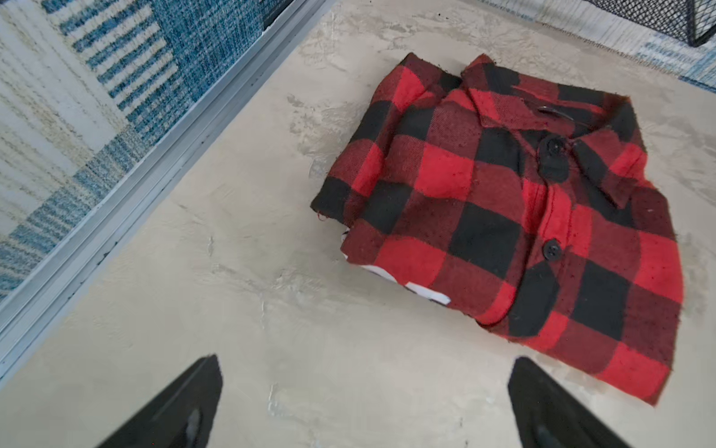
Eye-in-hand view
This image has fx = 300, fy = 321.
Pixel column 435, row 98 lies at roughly 246 millimeters from the camera.
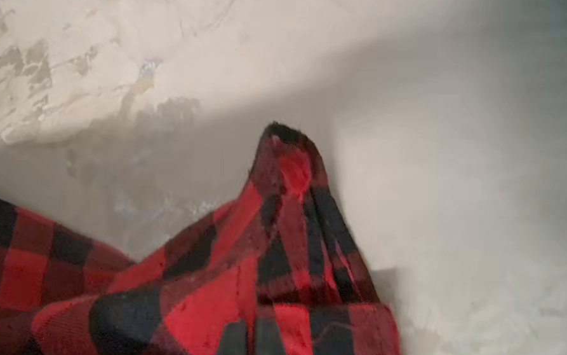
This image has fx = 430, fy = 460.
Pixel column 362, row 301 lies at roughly 237 millimeters from the camera.
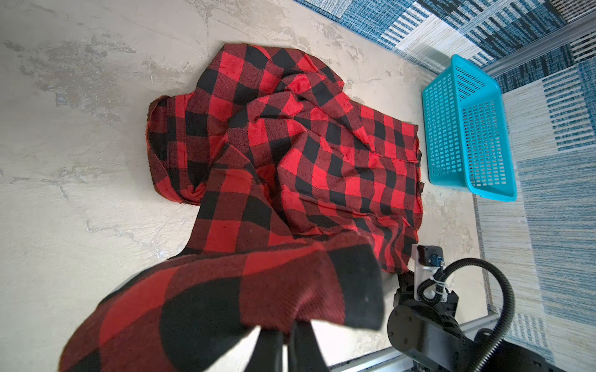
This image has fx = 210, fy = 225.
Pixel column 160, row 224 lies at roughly 300 millimeters from the camera.
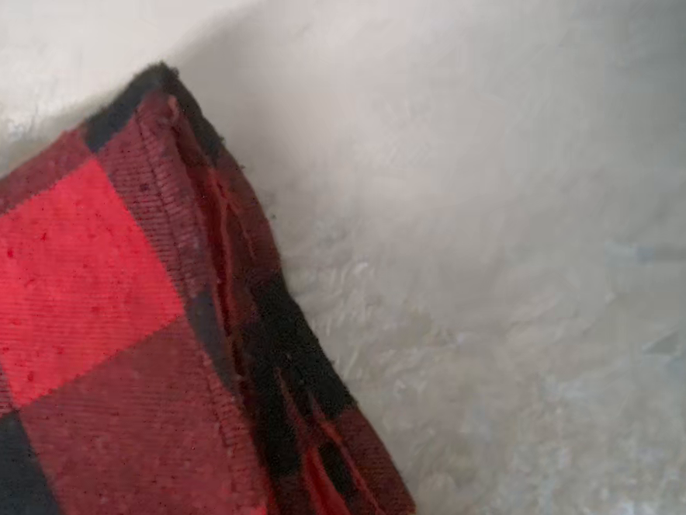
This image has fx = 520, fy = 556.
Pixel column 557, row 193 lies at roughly 132 millimeters from the camera.
